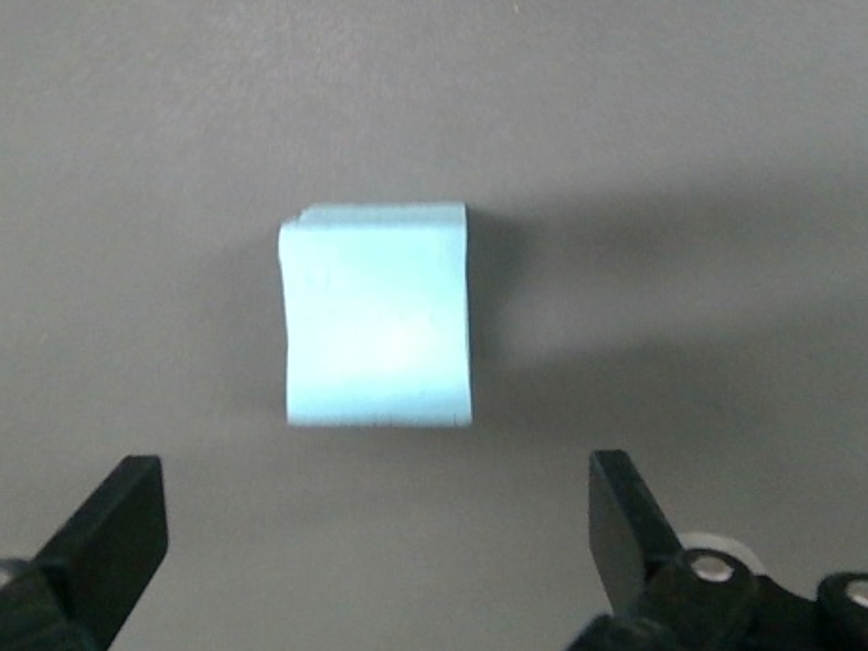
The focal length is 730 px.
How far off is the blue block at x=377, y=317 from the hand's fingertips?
about 7.2 cm
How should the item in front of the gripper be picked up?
Grip it gently by opposite sides
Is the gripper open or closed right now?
The gripper is open, with its two fingers spread apart.
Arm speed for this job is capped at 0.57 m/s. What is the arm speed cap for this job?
The arm speed is capped at 0.57 m/s.
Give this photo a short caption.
Light blue object on a grey surface
